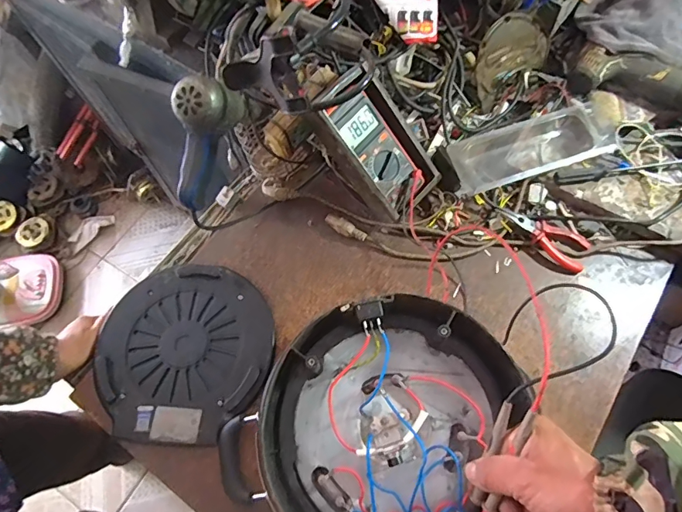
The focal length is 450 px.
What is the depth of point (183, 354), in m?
0.593
